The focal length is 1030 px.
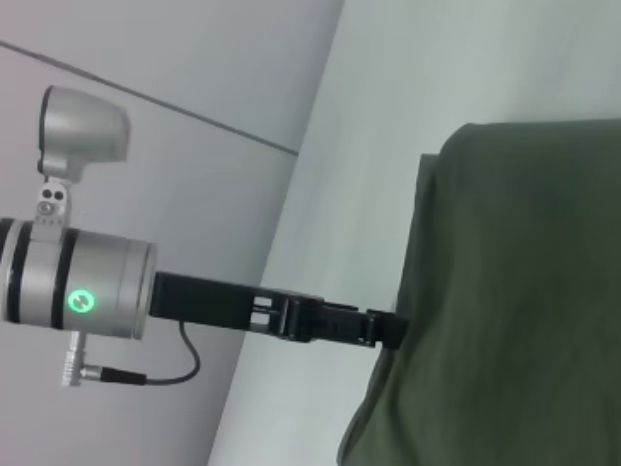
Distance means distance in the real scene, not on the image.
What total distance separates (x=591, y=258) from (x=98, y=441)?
1.924 ft

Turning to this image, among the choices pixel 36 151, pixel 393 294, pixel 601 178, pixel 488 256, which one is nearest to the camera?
pixel 601 178

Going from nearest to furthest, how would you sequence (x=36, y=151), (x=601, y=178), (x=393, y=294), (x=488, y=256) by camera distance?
1. (x=601, y=178)
2. (x=488, y=256)
3. (x=393, y=294)
4. (x=36, y=151)

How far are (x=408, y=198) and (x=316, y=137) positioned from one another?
0.798 feet

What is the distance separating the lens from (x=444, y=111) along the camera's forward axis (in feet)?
2.230

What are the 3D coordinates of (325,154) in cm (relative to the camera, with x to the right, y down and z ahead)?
(1.2, -6.7, 88.5)

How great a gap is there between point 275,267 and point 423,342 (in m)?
0.347

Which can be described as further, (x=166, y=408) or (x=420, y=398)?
(x=166, y=408)

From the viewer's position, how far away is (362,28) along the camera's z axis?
0.889 metres

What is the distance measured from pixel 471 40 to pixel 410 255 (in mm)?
152

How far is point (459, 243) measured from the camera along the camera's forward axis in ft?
1.902

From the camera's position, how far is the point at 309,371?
0.769m

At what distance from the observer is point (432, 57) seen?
0.725 meters

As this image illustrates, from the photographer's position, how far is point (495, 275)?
540 millimetres

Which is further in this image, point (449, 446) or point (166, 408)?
point (166, 408)

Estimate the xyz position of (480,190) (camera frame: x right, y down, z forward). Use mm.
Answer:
(95, -24, 575)

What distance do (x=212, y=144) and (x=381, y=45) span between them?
0.664 ft

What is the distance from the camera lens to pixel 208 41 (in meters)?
0.947

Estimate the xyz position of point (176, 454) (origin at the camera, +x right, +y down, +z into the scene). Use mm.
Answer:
(-122, 203, 956)

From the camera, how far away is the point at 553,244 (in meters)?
0.497

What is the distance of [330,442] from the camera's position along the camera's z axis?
2.279 ft

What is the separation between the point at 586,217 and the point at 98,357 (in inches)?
21.99

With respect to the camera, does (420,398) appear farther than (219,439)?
No
